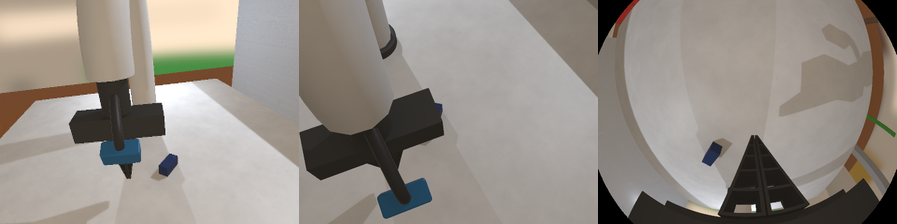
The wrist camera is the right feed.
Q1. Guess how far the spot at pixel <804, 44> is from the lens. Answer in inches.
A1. 4.5 in from the camera.

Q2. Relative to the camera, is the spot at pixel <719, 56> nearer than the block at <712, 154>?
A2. yes

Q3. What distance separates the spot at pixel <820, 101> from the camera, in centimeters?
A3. It's 14.9 cm away.

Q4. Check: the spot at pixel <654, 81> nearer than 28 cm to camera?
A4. yes

